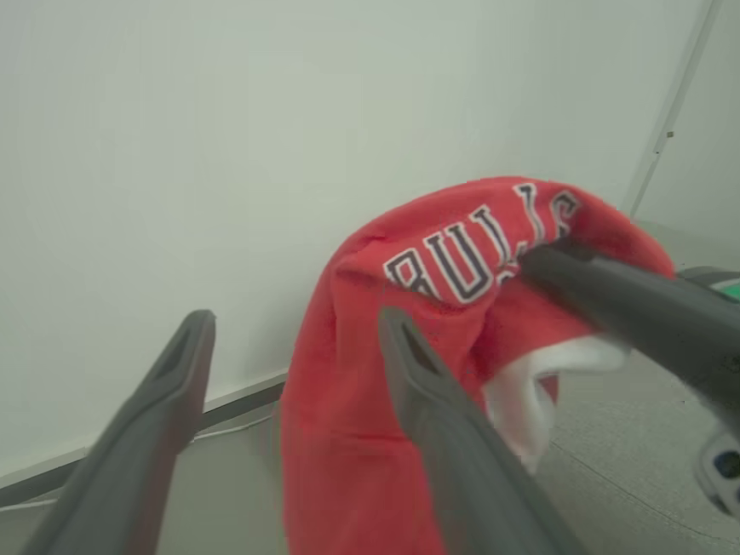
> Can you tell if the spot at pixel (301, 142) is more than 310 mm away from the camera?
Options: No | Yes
Yes
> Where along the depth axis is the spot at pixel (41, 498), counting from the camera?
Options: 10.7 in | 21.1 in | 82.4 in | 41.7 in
21.1 in
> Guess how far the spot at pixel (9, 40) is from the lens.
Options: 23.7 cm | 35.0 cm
35.0 cm
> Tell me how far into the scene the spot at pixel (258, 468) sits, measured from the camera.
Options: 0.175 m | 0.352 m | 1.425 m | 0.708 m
0.708 m
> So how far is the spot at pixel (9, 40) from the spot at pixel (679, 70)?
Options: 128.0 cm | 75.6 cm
128.0 cm
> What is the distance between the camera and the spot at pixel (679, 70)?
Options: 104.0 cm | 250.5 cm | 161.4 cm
104.0 cm
